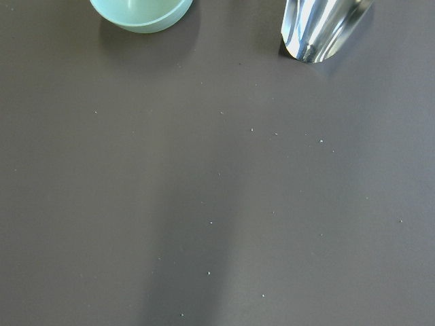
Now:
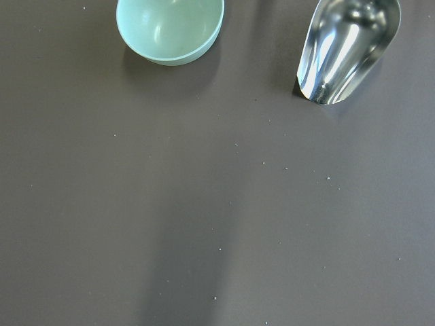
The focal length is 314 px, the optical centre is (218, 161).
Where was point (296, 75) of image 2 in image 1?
[281, 34]
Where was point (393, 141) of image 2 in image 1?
[388, 97]
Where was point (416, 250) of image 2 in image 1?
[418, 210]
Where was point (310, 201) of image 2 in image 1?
[303, 166]
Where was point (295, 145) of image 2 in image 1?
[284, 108]
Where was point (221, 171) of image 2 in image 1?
[208, 141]
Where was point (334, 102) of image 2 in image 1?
[322, 59]
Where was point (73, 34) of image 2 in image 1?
[45, 10]
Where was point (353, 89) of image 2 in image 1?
[343, 43]
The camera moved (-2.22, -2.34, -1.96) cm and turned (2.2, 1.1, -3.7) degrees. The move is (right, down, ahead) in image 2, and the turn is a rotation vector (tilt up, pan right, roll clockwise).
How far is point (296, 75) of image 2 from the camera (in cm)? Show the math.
In image 1: (281, 34)
Lens distortion: small
Without the rotation = (281, 34) rotated by (-2.2, -1.1, 3.7) degrees = (281, 52)
Shift in y = 52 - 75 = -23 px
Pixels from centre = 52 - 161 = -109 px
Depth = (focal length * move down - pixels from centre * move ahead) / shift = (314 * (-2.34) - (-109) * (-1.96)) / (-23) = (-734.76 - 213.64) / (-23) = -948.4 / (-23) = 41.2 cm
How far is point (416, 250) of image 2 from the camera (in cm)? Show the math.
In image 1: (418, 210)
Lens distortion: small
Without the rotation = (418, 210) rotated by (-2.2, -1.1, 3.7) degrees = (407, 234)
Shift in y = 234 - 250 = -16 px
Pixels from centre = 234 - 161 = 73 px
Depth = (focal length * move down - pixels from centre * move ahead) / shift = (314 * (-2.34) - 73 * (-1.96)) / (-16) = (-734.76 - (-143.08)) / (-16) = -591.68 / (-16) = 37.0 cm
